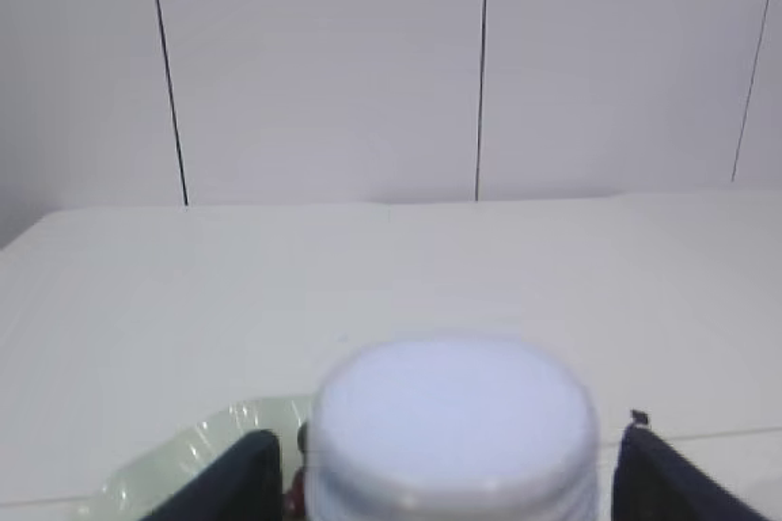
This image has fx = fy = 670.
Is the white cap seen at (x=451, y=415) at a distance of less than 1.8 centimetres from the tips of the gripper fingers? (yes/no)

no

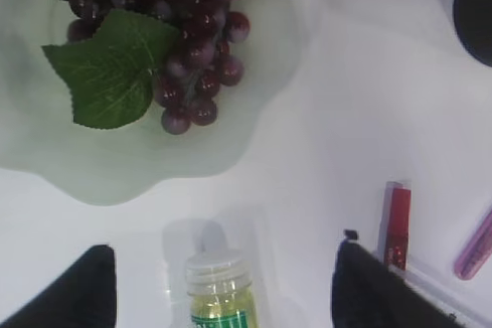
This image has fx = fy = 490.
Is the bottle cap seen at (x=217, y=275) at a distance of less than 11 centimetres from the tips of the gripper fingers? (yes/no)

no

